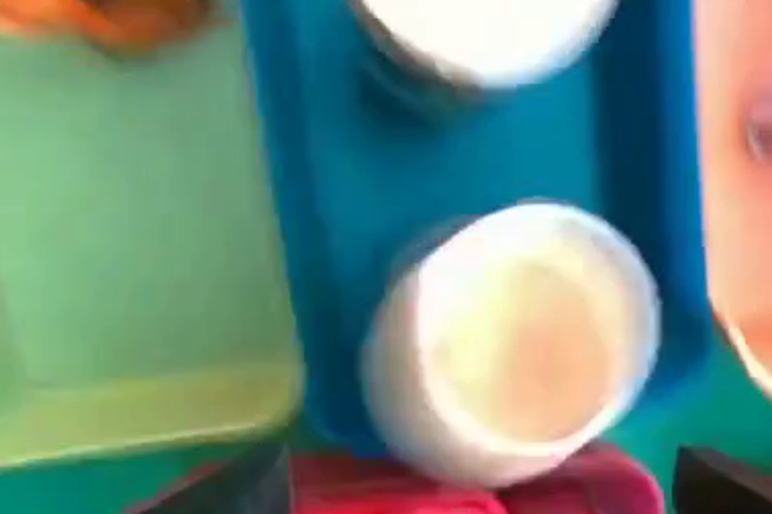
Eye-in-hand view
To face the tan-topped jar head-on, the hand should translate 0.8 centimeters right and 0.7 centimeters up.
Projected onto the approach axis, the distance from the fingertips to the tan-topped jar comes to 4.3 centimeters.
